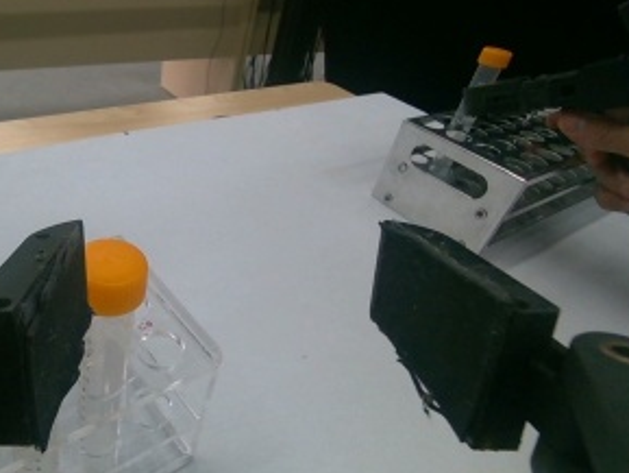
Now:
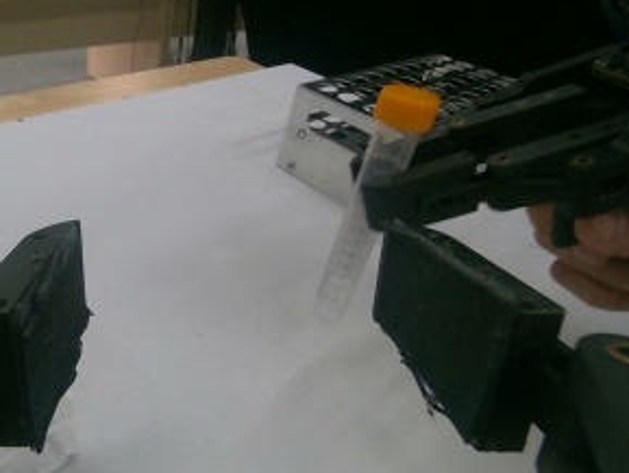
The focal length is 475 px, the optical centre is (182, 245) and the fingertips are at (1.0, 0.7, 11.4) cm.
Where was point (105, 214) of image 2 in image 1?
[210, 233]
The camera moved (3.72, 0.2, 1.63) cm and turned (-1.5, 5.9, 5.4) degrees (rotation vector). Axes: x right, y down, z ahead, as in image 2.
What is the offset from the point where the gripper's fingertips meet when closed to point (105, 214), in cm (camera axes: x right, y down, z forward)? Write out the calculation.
In image 1: (210, 233)
Lens distortion: small
Corrected for the turn = (210, 233) rotated by (1.5, -5.9, -5.4) degrees = (159, 220)
Shift in x = 159 - 105 = 54 px
Pixels from centre = 159 - 182 = -23 px
Depth = (focal length * move right - pixels from centre * move ahead) / shift = (475 * 3.72 - (-23) * 1.63) / 54 = (1767 - (-37.49)) / 54 = 1804.49 / 54 = 33.4 cm
Right of the camera = (x - centre x) * depth / focal length = (105 - 182) * 33.4 / 475 = -5.4 cm
Down from the camera = (y - centre y) * depth / focal length = (214 - 245) * 33.4 / 475 = -2.2 cm
From the fingertips = (right, down, depth) - fingertips = (-5.4, -2.2, 33.4) - (1.0, 0.7, 11.4) = (-6.4, -2.9, 22.0) cm
Between the fingers? no
